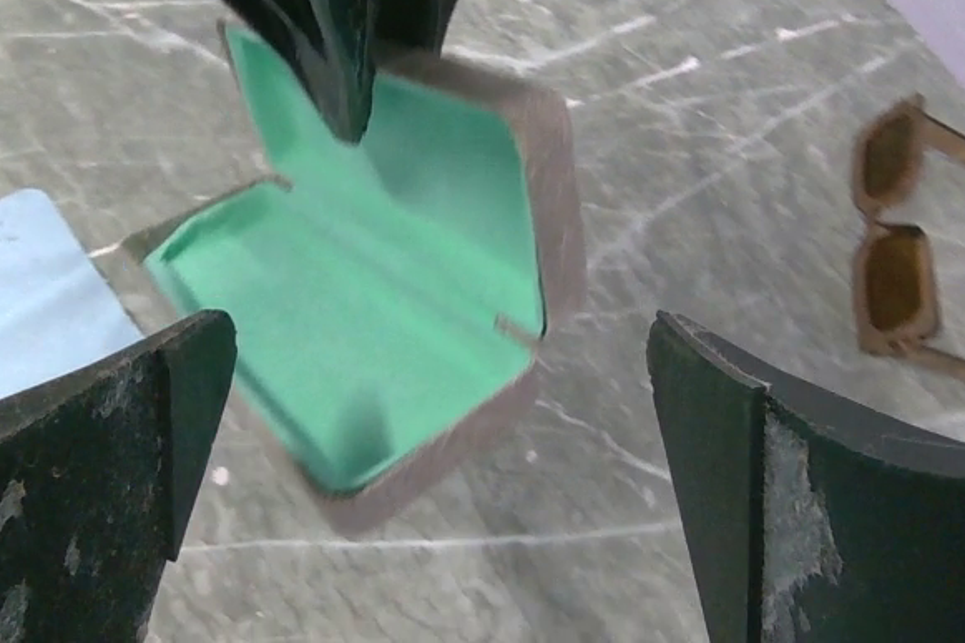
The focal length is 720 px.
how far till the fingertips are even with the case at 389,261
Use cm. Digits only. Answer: 6.6
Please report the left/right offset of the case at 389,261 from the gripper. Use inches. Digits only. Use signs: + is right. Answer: -0.8
